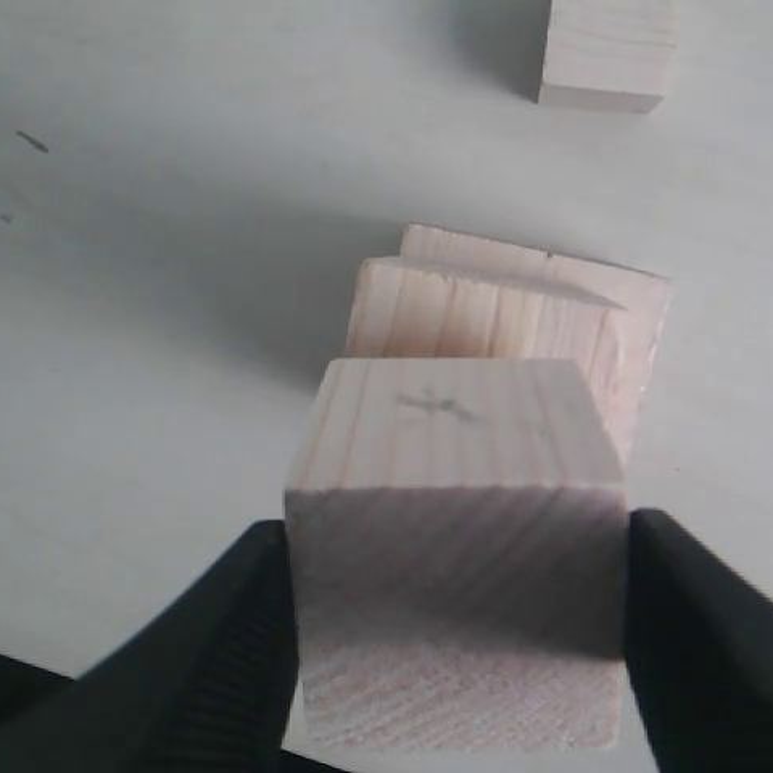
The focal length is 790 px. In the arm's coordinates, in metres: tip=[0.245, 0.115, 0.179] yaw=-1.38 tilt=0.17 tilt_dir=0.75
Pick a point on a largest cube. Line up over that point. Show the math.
Largest cube: at (456, 516)
Spot straight below the gripper: (455, 578)
Gap right in the image ≈ 0.001 m
Gap up in the image ≈ 0.013 m
Image right, in the arm's axes = (cos(yaw), sin(yaw)) = (cos(-1.38), sin(-1.38)) = (0.190, -0.982)
Image up, in the arm's axes = (-sin(yaw), cos(yaw)) = (0.982, 0.190)
Move = gap right × image right + gap up × image up = 0.001 × (0.190, -0.982) + 0.013 × (0.982, 0.190) = (0.013, 0.001) m
New position = tip + move = (0.245, 0.115) + (0.013, 0.001) = (0.258, 0.116) m
Distance to move = √(0.013² + 0.001²) = 0.013 m
Lined up to begin with (within 0.02 m)? 0.013 < 0.02, so yes
